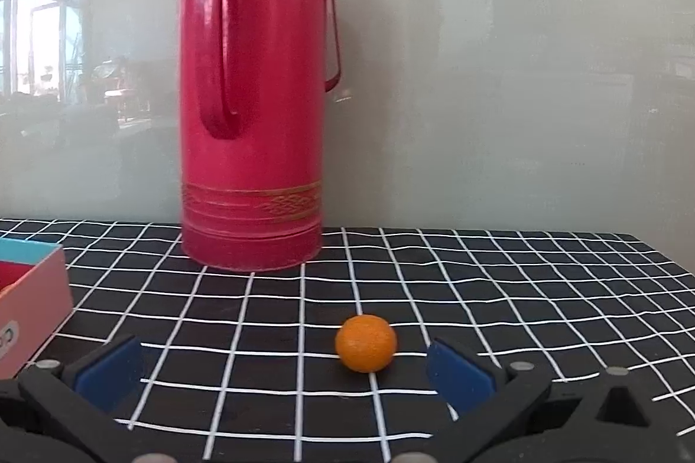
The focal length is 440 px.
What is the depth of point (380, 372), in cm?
27.1
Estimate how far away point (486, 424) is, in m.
0.065
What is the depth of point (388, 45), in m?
0.477
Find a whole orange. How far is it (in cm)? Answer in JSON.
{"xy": [367, 342], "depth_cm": 26.2}
